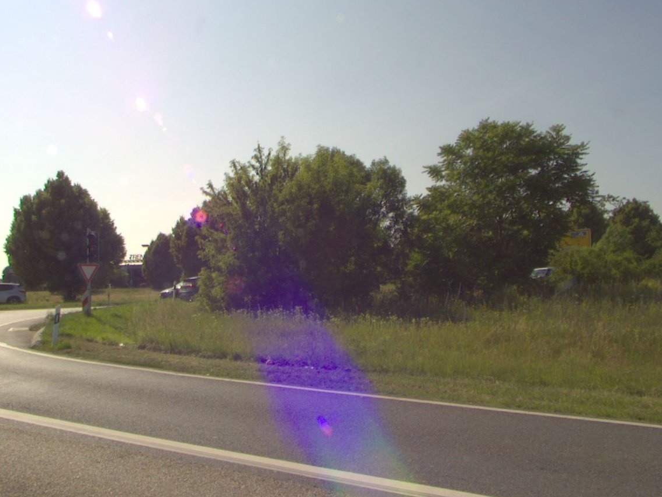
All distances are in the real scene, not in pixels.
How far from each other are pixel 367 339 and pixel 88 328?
9329 millimetres

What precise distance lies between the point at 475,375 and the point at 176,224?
47.3 meters

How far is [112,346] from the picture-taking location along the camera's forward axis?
44.6ft

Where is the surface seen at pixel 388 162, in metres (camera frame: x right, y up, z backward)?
(2.97, 4.39, -31.92)

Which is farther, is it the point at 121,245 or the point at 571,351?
the point at 121,245

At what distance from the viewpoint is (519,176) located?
29.8 meters

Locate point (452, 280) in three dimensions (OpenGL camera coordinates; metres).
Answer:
(5.64, -1.49, -28.09)

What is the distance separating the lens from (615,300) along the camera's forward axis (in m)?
26.9

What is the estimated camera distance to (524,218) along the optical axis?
32.6m

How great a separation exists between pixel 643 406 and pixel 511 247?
81.3ft

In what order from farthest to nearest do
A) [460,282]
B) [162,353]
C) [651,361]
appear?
[460,282] > [162,353] > [651,361]

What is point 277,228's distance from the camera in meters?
22.9

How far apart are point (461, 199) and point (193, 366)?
2389cm

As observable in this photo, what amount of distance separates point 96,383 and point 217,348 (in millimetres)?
4007

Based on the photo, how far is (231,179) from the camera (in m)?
22.8

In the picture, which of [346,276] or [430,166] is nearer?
[346,276]

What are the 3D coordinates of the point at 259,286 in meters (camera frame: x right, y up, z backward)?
(-2.81, -1.42, -22.26)

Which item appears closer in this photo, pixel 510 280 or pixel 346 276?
pixel 346 276

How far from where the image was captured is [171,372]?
9.78 meters

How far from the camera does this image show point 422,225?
33.0 m

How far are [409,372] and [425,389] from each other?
156 centimetres

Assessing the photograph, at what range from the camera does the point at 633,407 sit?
7.85m

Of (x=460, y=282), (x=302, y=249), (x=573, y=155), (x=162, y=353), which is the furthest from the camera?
(x=573, y=155)
